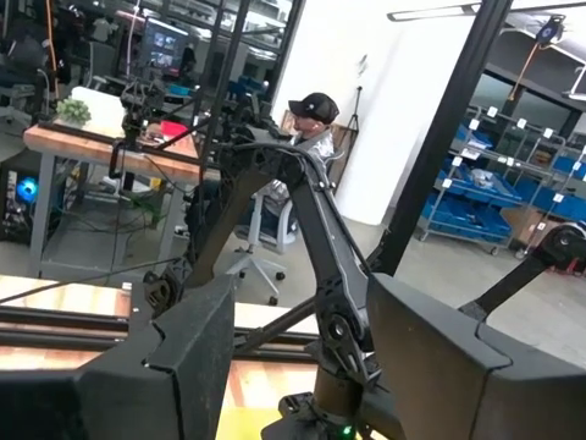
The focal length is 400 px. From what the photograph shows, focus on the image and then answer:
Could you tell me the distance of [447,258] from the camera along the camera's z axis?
487.4cm

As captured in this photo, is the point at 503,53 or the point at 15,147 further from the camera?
the point at 503,53

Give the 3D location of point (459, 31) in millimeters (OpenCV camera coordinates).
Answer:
(1699, -1932, 4142)

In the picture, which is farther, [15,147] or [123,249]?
[15,147]

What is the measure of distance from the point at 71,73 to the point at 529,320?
17.373ft

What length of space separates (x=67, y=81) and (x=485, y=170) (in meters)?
5.324

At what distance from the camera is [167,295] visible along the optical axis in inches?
24.39

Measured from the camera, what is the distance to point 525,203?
18.482ft

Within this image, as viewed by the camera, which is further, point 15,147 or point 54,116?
point 15,147

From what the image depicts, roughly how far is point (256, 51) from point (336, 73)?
43.62 inches

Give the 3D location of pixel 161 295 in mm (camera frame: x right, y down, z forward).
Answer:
(-213, 122, 628)

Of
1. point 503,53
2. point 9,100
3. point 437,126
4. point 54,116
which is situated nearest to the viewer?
point 437,126

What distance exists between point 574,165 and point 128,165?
19.153ft

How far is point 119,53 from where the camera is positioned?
3.525 meters

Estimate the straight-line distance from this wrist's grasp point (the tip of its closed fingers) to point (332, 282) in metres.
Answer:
0.329

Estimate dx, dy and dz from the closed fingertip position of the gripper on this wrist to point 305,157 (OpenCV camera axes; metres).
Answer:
(0.010, -0.095, 0.367)

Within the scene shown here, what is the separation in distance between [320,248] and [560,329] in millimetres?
4402

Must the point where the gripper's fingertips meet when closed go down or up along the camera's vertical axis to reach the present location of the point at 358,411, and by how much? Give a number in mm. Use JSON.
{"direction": "down", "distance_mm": 191}

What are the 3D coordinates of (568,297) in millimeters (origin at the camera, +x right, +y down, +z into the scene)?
(3289, 931, 4877)

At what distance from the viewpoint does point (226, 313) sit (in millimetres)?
87

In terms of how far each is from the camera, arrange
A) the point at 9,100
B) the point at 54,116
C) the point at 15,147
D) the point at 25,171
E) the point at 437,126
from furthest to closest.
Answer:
the point at 9,100 → the point at 15,147 → the point at 25,171 → the point at 54,116 → the point at 437,126

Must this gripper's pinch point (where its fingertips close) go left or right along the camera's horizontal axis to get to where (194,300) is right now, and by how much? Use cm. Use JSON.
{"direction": "left", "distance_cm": 2.5}

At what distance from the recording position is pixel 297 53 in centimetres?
497.6

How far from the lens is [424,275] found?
408.6 cm

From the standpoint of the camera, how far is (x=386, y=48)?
15.948ft

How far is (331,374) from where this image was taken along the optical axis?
1.428 ft

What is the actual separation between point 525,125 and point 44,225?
564.9cm
